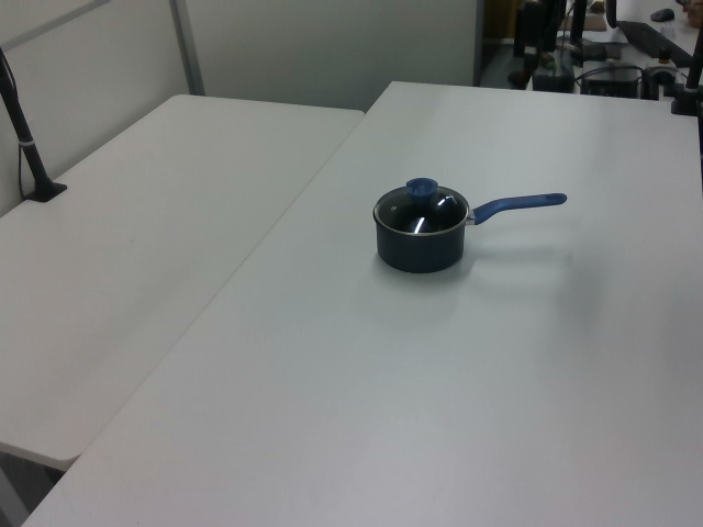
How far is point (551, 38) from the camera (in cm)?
107.4
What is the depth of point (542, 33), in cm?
98.7
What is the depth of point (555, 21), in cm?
105.0
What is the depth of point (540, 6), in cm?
94.9
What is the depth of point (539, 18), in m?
0.96
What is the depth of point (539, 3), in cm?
95.1
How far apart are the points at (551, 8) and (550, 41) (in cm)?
9.5
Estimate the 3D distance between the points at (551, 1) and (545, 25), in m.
0.04
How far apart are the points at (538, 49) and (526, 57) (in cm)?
2.0
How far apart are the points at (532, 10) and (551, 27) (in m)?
0.12
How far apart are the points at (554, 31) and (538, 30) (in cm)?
11.7
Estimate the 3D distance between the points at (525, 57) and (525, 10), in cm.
7.3
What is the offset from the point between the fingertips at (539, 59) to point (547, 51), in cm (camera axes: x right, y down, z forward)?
2.1, -2.3, 3.0
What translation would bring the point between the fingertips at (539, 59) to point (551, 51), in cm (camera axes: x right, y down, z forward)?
2.7, -2.2, 2.6
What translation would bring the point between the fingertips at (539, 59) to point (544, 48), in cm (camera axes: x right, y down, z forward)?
1.6, -2.7, 3.1
